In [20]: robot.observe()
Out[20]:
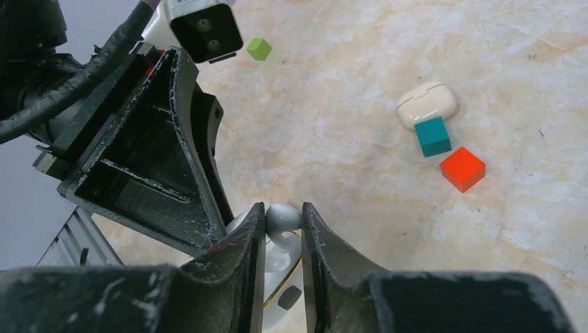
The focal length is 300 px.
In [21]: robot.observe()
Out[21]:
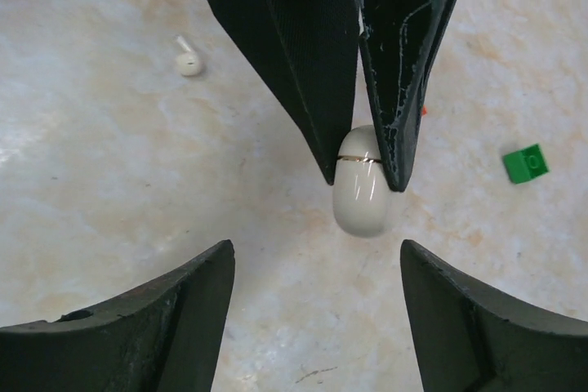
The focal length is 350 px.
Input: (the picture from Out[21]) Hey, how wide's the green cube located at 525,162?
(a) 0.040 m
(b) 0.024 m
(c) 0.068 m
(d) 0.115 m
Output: a
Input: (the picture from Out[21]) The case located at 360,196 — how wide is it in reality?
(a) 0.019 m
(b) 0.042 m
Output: a
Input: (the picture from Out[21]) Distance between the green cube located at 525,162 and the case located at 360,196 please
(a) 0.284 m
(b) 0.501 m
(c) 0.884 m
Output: a
